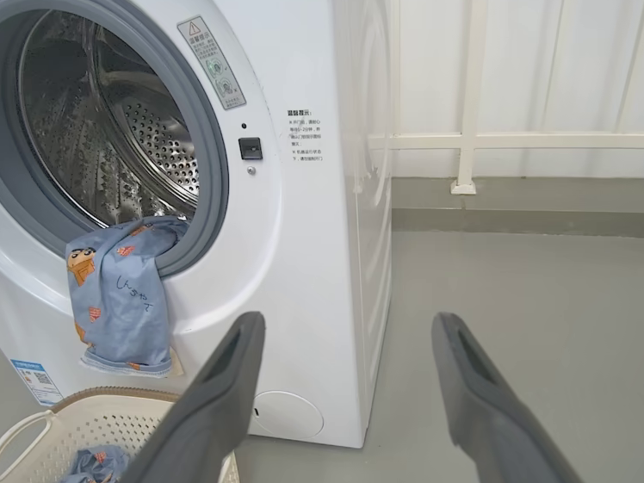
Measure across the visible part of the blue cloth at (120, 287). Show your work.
True size ≈ 19.0 cm
Endpoints: (110, 372), (129, 222)
Size in pixels = sqrt((129 - 110)^2 + (372 - 222)^2) = 151 px
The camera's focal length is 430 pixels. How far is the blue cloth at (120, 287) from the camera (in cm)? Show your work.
Distance from the camera = focal length * true size / size in pixels = 430 * 19.0 / 151 = 54.1 cm
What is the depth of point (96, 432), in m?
0.597
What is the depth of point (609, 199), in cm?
111.6
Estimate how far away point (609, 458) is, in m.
0.568
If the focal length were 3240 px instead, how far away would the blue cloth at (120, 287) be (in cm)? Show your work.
Distance from the camera = focal length * true size / size in pixels = 3240 * 19.0 / 151 = 407.7 cm
